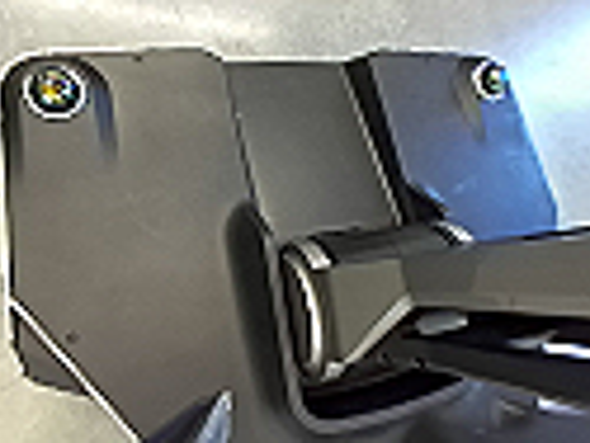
What's the distance to the spot at pixel (205,294) from the camera position? 16.2 inches
Find the distance between the spot at pixel (427,332) and the spot at pixel (318,148). 11.6 inches
Estimate the camera's range to the spot at pixel (422,233). 16.4 inches
Estimate depth: the spot at pixel (323,209). 20.0 inches
